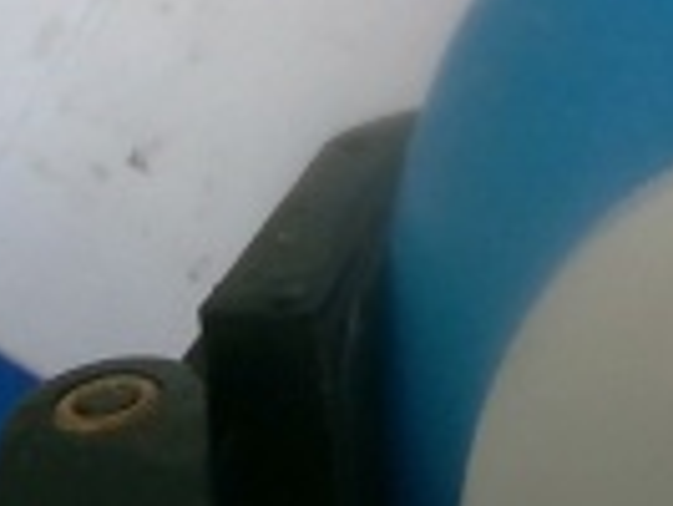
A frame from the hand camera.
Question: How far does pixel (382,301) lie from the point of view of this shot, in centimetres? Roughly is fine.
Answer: Roughly 9 centimetres from the viewpoint.

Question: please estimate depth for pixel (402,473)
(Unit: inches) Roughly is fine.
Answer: 3 inches or so.

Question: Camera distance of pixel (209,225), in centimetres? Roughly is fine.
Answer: 39 centimetres from the camera.

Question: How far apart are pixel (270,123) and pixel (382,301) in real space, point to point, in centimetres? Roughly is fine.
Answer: Roughly 30 centimetres in a straight line.

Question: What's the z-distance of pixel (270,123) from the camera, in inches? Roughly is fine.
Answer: Around 15 inches.

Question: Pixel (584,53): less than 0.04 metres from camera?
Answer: no

